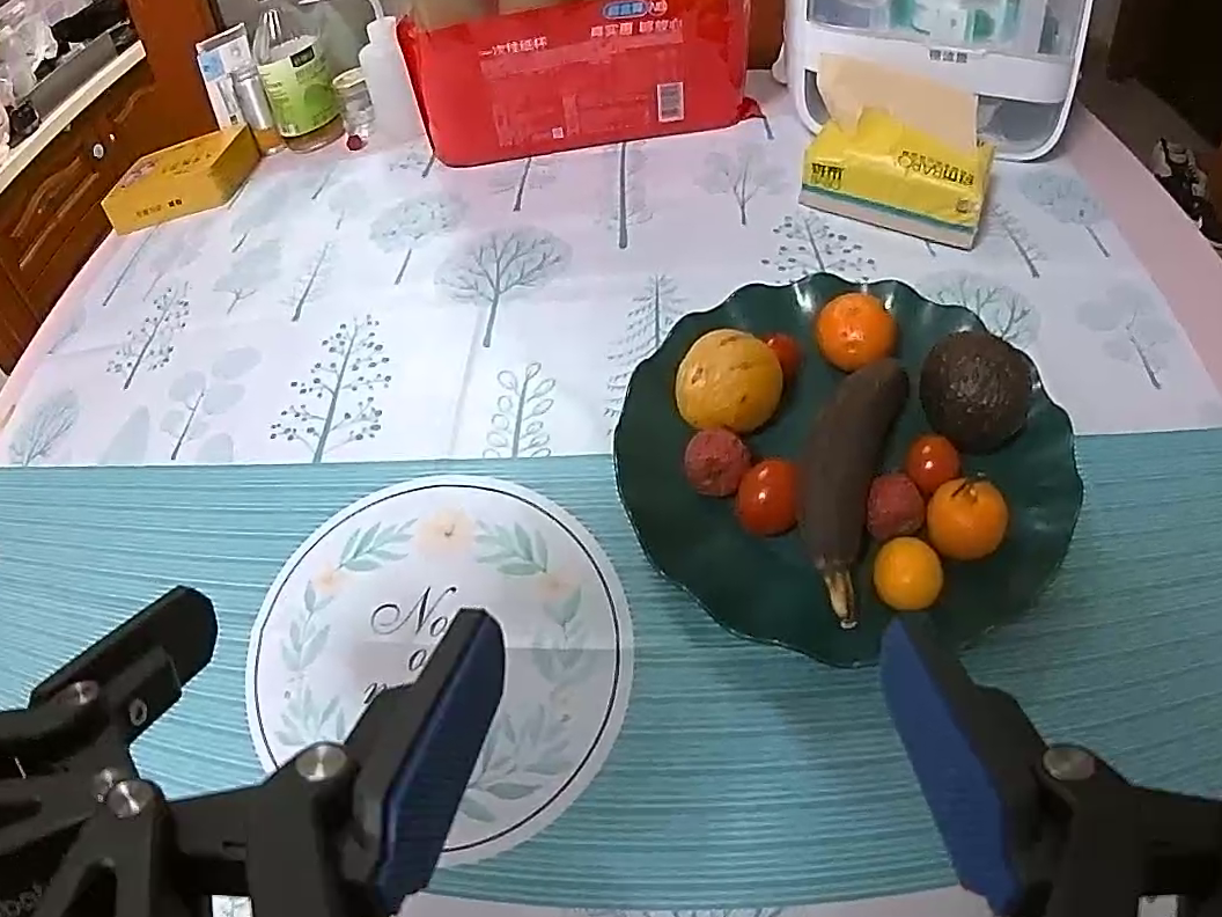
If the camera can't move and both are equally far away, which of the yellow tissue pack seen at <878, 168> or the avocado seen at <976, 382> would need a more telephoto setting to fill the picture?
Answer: the avocado
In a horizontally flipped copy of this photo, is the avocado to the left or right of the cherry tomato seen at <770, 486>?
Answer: left
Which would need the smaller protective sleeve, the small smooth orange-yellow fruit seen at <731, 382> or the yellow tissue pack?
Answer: the small smooth orange-yellow fruit
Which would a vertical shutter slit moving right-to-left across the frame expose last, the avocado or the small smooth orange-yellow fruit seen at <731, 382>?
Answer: the small smooth orange-yellow fruit
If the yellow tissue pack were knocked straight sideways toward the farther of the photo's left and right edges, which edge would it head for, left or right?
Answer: left
